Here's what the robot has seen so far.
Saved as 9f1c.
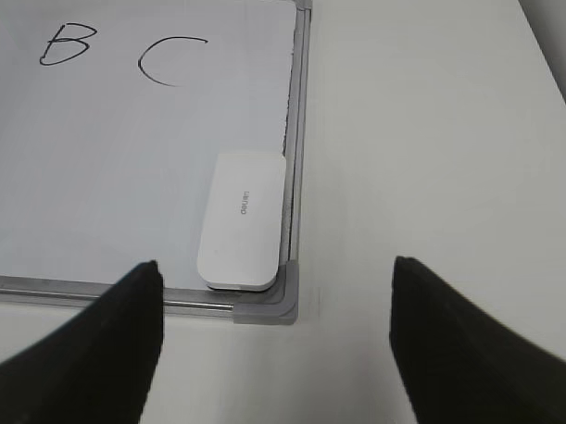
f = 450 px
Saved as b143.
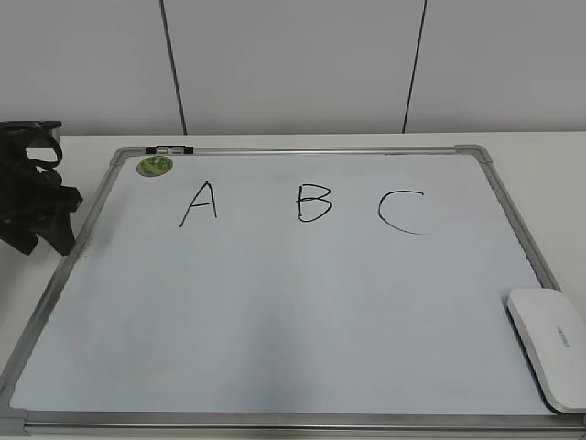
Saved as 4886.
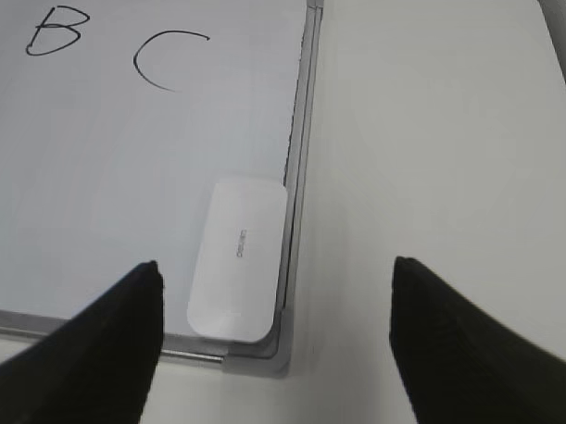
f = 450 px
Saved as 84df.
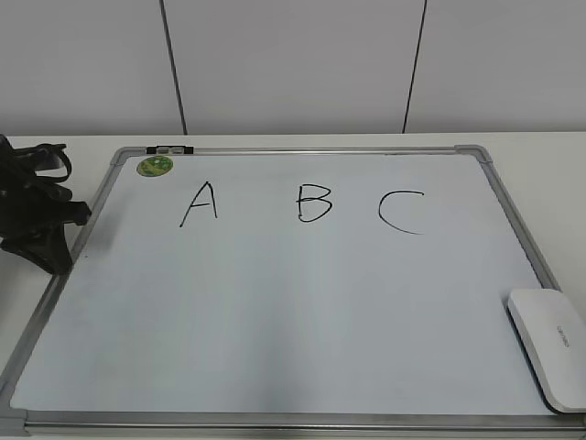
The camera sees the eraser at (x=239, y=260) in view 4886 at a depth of 35.5 centimeters.
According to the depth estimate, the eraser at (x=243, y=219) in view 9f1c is 37.8 centimeters from the camera.
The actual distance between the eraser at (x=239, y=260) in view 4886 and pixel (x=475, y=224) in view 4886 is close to 21.3 centimeters.
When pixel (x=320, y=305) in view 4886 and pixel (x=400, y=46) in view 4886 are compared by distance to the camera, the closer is pixel (x=320, y=305) in view 4886.
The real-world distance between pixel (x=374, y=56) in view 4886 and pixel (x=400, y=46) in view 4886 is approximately 3.6 centimeters.
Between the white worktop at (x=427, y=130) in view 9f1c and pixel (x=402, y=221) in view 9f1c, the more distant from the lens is the white worktop at (x=427, y=130) in view 9f1c.
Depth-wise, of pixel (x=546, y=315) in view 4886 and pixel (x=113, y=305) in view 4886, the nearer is pixel (x=113, y=305) in view 4886.
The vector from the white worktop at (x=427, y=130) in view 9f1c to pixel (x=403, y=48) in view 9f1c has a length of 13.8 centimeters.
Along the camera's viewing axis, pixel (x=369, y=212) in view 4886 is 40.8 centimeters out.
